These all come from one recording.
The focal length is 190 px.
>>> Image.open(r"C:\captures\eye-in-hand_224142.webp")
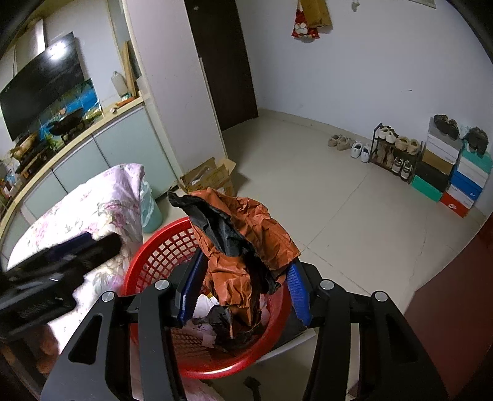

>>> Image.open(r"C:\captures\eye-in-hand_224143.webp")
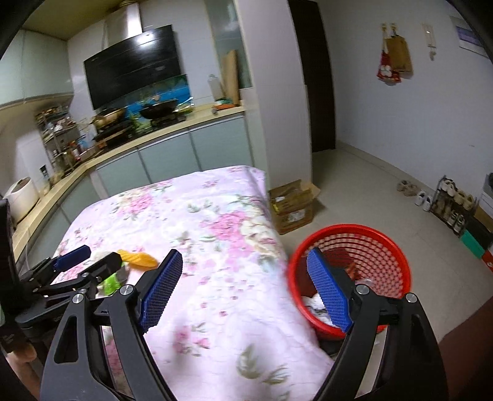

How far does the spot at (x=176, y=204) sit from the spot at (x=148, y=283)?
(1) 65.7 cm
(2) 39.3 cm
2

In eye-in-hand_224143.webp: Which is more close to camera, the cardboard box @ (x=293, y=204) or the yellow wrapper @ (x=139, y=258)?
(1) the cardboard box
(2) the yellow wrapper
2

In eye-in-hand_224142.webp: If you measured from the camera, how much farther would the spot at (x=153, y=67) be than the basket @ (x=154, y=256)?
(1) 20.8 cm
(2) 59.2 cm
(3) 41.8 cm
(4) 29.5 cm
3

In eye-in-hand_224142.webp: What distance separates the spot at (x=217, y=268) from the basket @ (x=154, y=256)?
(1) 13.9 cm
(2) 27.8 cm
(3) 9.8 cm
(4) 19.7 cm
4

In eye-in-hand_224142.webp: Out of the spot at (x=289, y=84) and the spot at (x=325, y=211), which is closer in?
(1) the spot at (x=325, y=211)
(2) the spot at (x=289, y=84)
1

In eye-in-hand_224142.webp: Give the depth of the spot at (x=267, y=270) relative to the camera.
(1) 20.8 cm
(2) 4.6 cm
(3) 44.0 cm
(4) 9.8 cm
4

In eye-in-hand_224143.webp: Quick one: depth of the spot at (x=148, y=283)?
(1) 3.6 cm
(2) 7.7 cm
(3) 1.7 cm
2

